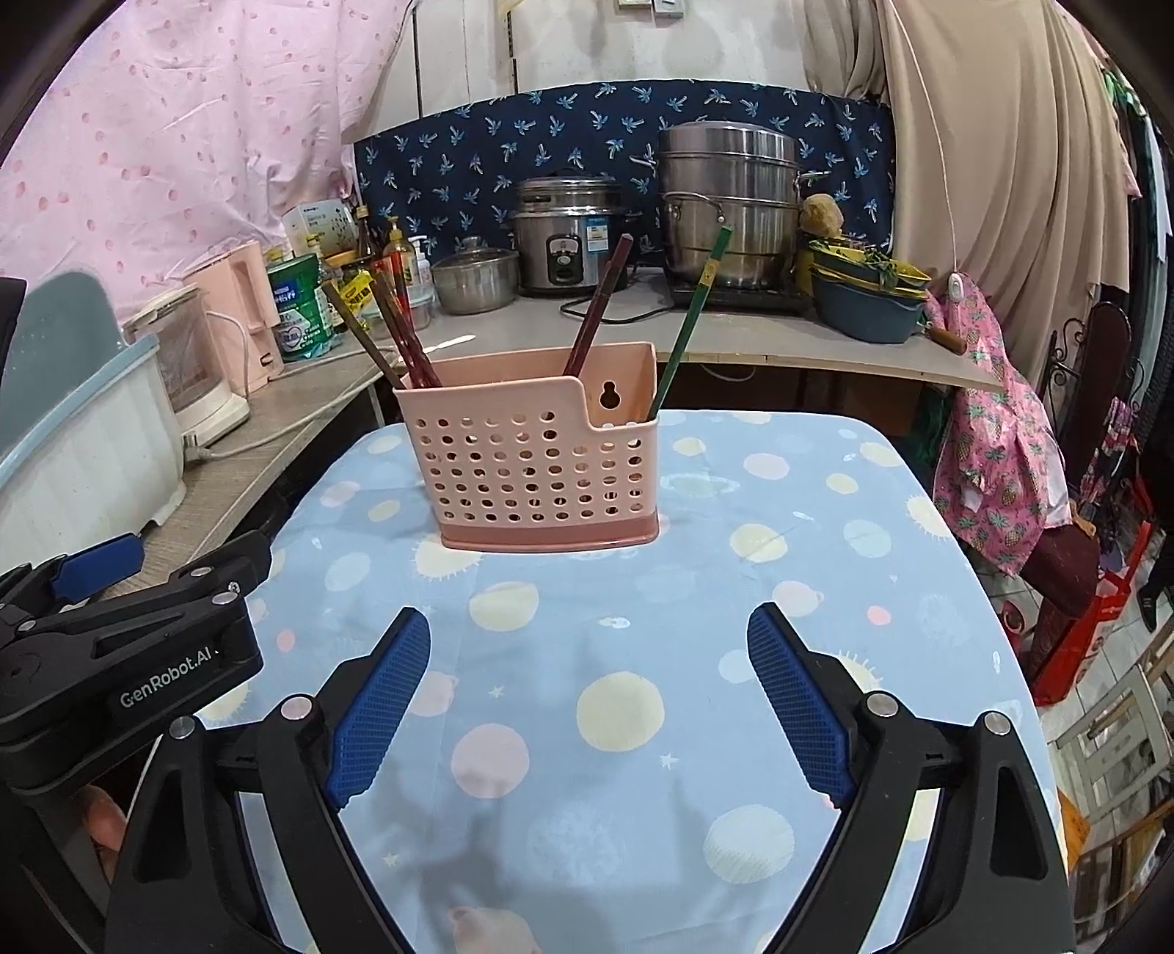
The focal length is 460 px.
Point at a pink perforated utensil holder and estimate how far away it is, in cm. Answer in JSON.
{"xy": [532, 459], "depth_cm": 31.9}
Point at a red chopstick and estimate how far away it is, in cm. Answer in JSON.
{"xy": [617, 260], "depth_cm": 23.8}
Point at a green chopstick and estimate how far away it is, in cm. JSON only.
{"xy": [723, 236], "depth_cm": 22.3}
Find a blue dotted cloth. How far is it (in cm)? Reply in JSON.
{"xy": [588, 776], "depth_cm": 21.9}
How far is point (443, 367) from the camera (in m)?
0.342
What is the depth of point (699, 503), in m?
0.398
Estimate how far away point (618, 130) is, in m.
0.844
